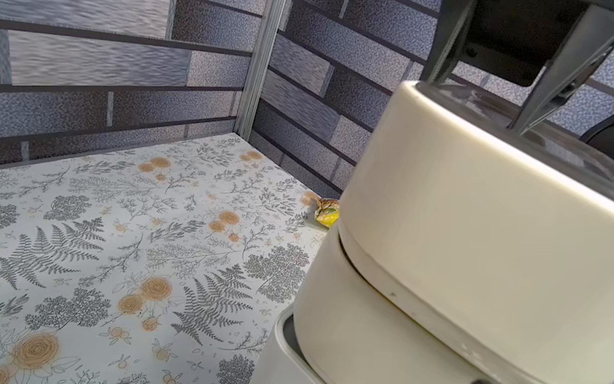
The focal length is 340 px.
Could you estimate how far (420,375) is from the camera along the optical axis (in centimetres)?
14.2

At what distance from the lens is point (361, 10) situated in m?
0.806

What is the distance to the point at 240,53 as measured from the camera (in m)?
0.925

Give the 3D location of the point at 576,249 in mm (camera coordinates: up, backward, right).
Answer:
(-16, -103, 80)

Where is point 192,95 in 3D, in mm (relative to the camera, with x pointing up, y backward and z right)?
(227, -858, -291)

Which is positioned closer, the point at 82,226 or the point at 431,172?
the point at 431,172

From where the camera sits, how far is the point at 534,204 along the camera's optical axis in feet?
0.343

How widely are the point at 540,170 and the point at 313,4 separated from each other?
879 mm

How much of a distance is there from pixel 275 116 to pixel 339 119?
0.212 metres

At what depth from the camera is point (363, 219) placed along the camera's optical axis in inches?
5.20

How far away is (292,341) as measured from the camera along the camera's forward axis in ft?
0.639

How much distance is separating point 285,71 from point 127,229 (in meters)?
0.598

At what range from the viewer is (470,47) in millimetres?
237

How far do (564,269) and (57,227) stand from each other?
23.27 inches

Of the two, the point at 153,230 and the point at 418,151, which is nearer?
the point at 418,151

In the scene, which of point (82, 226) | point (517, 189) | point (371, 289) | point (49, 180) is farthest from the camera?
point (49, 180)

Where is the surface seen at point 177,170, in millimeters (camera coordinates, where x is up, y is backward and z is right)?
(42, -726, -280)

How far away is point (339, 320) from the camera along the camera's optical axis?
157mm

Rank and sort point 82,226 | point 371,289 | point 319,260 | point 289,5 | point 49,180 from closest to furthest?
point 371,289 → point 319,260 → point 82,226 → point 49,180 → point 289,5

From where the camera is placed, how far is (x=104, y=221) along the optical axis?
0.534 m

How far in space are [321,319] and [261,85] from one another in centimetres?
91.8

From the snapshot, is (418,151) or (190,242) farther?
(190,242)

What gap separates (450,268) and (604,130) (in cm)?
39.3
